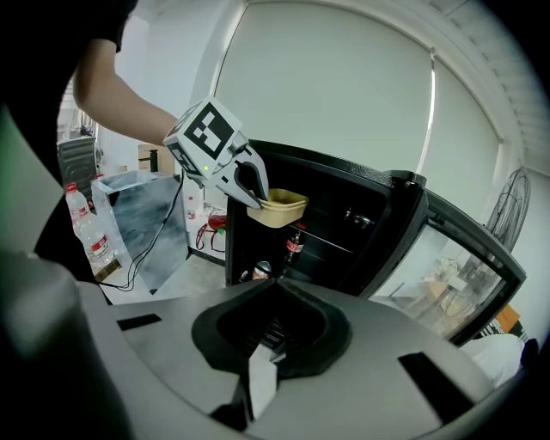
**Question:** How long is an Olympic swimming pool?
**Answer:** 50 metres

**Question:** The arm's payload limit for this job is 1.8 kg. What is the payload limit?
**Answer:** The payload limit is 1.8 kg.

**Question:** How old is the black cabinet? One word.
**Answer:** Unknown

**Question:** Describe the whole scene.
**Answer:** A person's arm extends toward a gripper that holds a yellowish container in front of an open black cabinet with a glass door. Plastic bottles with red caps stand on the left near a grey box-like object with a black cable. Pale blinds cover the windows behind, and a fan stands on the right.

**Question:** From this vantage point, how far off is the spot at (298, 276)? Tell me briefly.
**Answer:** That's 60.8 cm.

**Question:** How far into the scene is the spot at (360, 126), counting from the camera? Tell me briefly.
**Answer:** That's 63.6 cm.

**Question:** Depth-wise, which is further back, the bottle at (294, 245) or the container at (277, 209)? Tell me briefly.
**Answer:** The farther one is the bottle.

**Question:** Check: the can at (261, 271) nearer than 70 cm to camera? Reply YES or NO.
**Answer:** YES

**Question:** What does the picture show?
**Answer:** A fisheye view shows a hand-held gripper with a black-and-white marker holding a yellowish container at an open black cabinet.

